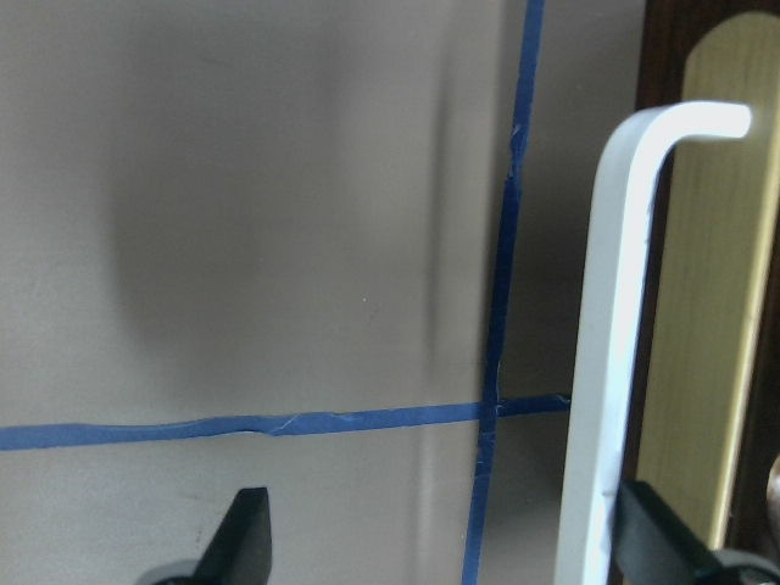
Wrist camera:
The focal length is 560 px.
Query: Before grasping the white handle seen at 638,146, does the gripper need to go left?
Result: No.
